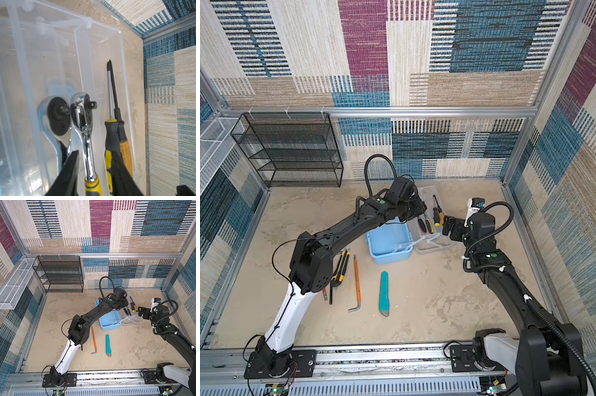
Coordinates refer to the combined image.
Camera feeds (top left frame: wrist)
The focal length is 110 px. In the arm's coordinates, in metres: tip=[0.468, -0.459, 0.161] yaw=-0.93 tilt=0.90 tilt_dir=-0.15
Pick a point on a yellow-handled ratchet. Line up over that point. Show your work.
Yellow-handled ratchet: at (85, 129)
Spot straight below the gripper: (82, 152)
Gap right in the picture ~ -0.001 m
Gap up in the picture ~ 0.022 m
Picture right, in the arm's axes = (cos(yaw), sin(yaw)) = (cos(-0.93), sin(-0.93)) = (0.598, -0.802)
Picture up, in the arm's axes = (-sin(yaw), cos(yaw)) = (0.802, 0.598)
Move = gap right * picture right + gap up * picture up = -0.001 * (0.598, -0.802) + 0.022 * (0.802, 0.598) = (0.017, 0.014) m
New position = tip + move = (0.468, -0.459) + (0.017, 0.014) = (0.485, -0.445) m
Distance to move = sqrt(0.017**2 + 0.014**2) = 0.022 m
Lined up already (within 0.02 m)? 0.022 >= 0.02, so no
